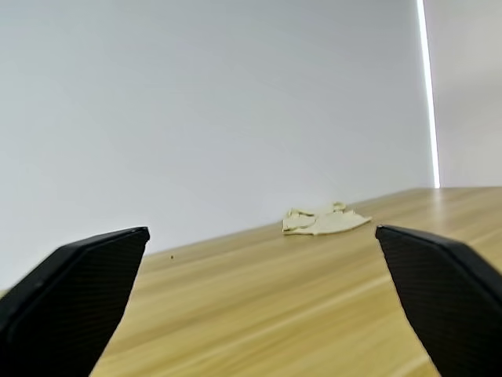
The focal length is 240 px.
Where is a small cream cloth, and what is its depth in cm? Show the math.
Position in the image: (330, 219)
Opposite edges: (283, 225), (357, 213)
Apparent size = sqrt((357 - 283)^2 + (225 - 213)^2) = 75 px
Actual size ≈ 21.1 cm
Distance from the camera = focal length * actual size / apparent size = 240 * 21.1 / 75 = 67.5 cm
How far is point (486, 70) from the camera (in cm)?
71.4
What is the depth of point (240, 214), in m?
0.69
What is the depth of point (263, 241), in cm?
57.0
